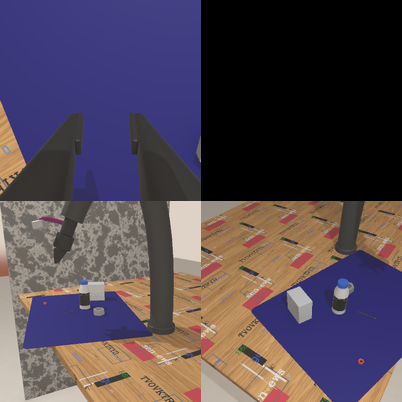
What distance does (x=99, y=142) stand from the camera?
363 mm

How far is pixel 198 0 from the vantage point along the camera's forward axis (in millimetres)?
297

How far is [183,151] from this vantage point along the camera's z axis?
355 millimetres

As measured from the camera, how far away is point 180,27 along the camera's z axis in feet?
1.012

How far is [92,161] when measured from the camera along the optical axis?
372 millimetres

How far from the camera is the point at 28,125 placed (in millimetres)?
366
